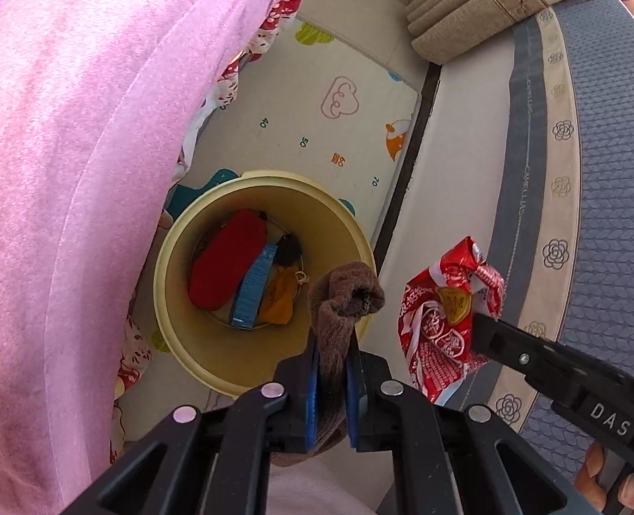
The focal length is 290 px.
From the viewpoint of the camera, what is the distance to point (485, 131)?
1.535 ft

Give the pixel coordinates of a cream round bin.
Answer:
(182, 252)

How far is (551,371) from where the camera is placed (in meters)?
0.086

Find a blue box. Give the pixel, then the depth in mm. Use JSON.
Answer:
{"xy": [254, 287], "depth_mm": 544}

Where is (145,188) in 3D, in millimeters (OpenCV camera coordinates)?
(-144, -58, 202)

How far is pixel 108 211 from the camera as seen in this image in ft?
0.551

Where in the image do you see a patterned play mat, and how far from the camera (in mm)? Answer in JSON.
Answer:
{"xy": [311, 118], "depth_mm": 616}

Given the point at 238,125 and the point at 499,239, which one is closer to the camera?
the point at 499,239

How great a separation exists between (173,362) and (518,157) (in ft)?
2.498

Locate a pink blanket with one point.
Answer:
[66, 178]

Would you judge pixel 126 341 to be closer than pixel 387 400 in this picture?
No

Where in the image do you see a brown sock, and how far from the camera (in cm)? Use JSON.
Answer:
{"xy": [344, 296], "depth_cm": 10.5}

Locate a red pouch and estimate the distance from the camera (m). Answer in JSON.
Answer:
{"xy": [226, 264], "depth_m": 0.509}

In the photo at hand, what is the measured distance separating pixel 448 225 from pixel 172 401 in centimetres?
70.7

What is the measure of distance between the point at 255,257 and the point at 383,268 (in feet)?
0.964

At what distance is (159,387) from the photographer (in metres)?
0.522

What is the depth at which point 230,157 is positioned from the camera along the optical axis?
1.835ft

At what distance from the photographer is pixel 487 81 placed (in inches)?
19.18

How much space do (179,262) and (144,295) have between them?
0.651 feet

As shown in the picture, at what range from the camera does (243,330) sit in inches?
21.68

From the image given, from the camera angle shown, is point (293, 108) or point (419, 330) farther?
point (293, 108)

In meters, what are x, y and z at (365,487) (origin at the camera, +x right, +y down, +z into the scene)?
(0.090, 0.457, 0.421)

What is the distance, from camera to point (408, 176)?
0.672m
